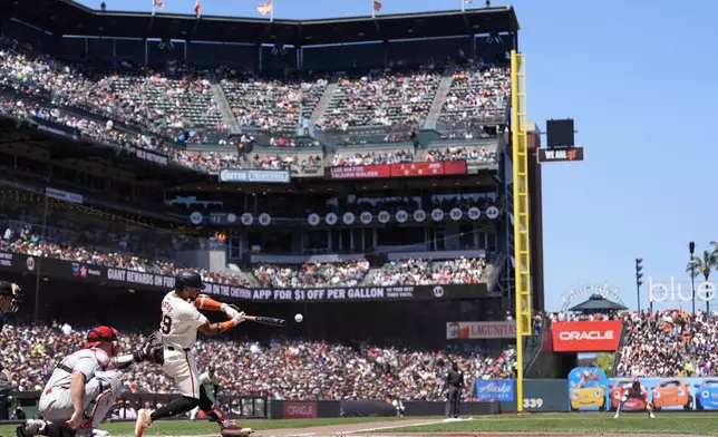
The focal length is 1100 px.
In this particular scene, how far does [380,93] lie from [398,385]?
22.1m

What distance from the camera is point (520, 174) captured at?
41188 millimetres

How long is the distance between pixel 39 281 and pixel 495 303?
24638 mm

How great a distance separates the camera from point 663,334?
54.7 metres

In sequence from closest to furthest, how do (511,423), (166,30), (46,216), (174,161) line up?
1. (511,423)
2. (46,216)
3. (174,161)
4. (166,30)

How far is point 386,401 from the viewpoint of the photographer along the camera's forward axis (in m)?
42.2

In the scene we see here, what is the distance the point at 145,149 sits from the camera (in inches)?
2250

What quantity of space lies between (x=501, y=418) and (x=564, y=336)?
89.1 ft

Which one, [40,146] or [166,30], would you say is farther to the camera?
[166,30]

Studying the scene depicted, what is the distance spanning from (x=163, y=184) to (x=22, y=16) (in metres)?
13.1

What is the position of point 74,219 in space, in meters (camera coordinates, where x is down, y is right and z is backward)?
(0.02, -12.38, -47.81)

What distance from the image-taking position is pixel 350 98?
69.8m

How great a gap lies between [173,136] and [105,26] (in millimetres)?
10682

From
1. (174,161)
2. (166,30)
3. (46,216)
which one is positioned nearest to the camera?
(46,216)

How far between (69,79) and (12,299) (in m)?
53.1

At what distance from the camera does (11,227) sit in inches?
1768

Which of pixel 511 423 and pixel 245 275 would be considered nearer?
pixel 511 423

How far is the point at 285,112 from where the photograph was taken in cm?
6912

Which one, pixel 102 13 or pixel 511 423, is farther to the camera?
pixel 102 13

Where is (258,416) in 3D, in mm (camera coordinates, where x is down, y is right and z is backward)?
(7236, -3689, -40219)

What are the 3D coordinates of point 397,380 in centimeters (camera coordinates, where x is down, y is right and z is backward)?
(821, 195, -5569)

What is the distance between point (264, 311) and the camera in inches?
2480

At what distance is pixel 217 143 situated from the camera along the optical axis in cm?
6512
